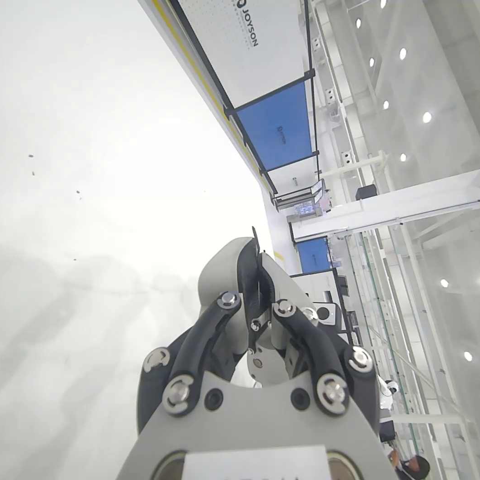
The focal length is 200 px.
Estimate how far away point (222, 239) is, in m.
0.361
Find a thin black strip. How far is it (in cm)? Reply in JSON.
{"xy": [309, 74], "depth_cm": 173.3}
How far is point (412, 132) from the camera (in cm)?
362.8
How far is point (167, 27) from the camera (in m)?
1.307
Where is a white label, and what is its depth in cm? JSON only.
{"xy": [291, 462], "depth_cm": 4.8}
